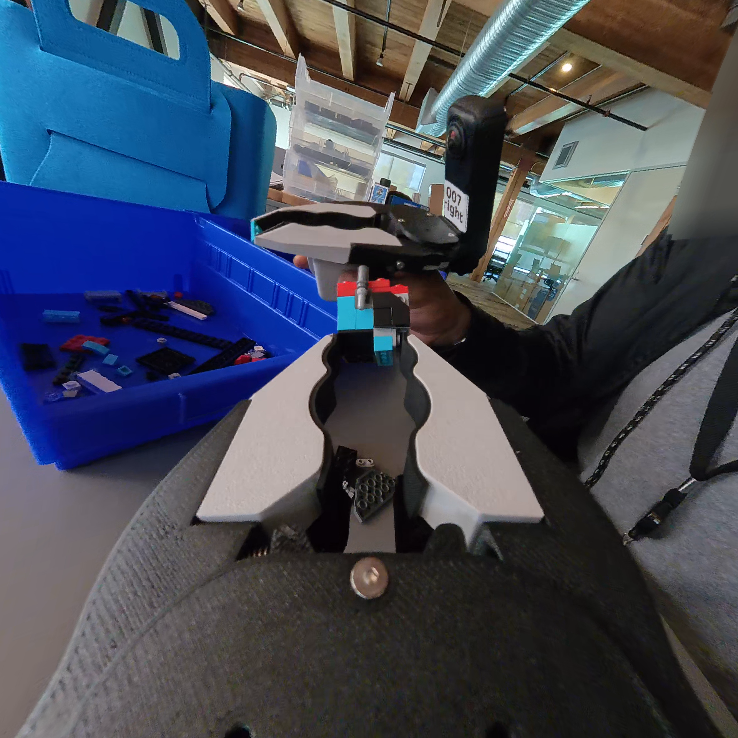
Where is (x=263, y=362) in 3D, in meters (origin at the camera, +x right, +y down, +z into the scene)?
(-0.079, -0.005, 0.231)

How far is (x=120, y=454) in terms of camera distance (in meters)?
0.194

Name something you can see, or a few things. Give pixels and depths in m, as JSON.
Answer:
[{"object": "small brick assembly", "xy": [371, 315], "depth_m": 0.132}]

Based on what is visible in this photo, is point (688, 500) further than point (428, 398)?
Yes

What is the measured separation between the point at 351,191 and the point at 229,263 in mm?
1395

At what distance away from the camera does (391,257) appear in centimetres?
21.9

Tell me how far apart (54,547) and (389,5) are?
5.941 metres

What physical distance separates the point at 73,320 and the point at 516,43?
3.689m

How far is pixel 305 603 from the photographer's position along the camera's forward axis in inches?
1.87

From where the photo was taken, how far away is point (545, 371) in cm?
40.3

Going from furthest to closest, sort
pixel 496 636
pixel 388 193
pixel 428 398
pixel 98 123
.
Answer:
pixel 388 193
pixel 98 123
pixel 428 398
pixel 496 636

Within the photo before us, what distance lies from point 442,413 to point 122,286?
0.440 metres

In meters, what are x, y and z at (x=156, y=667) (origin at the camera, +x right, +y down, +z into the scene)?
(-0.028, 0.040, 0.041)

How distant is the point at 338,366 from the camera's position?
0.422ft

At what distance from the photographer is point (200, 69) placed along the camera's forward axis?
1.275 feet

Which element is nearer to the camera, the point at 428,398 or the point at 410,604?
the point at 410,604

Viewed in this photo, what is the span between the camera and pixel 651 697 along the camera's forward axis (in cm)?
4.1

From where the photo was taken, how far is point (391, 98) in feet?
4.410
